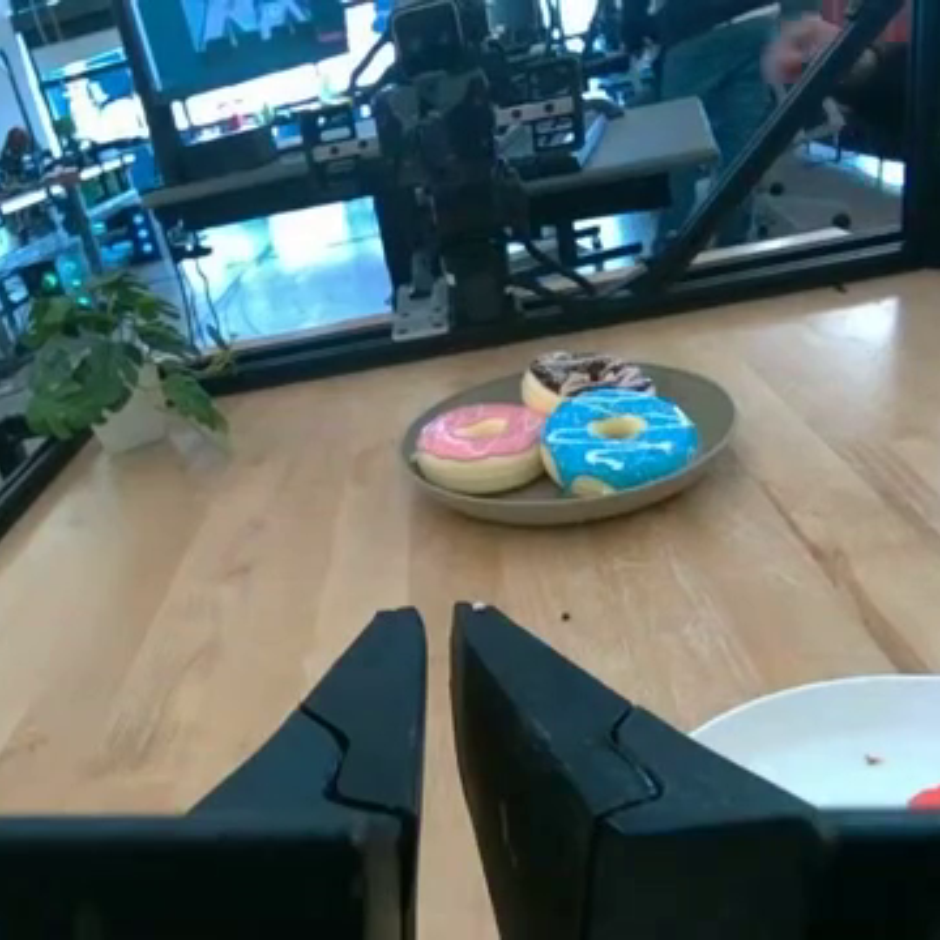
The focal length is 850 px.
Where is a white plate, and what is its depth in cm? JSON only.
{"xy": [855, 742], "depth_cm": 27.6}
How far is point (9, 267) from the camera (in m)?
3.83
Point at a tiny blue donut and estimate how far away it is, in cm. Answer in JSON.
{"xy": [617, 442], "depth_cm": 44.4}
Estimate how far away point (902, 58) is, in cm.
64.3
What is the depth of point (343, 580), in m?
0.46
